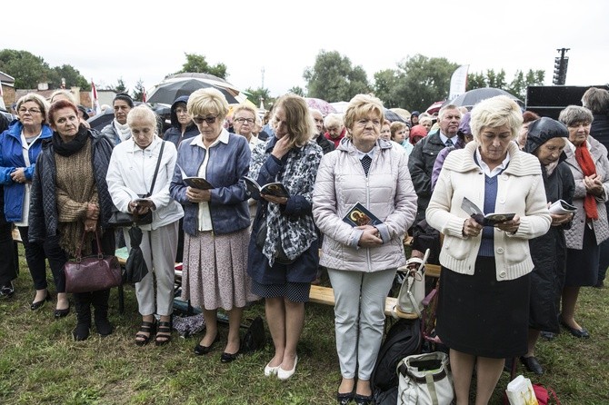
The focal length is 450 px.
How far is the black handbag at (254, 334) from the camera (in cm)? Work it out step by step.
Edges: (256, 317), (253, 352)
Physical size ≈ 30.4 cm
Size in the image = sqrt((256 - 253)^2 + (352 - 317)^2) = 35 px
Distance = focal length * physical size / size in the image = 450 * 30.4 / 35 = 390.9 cm
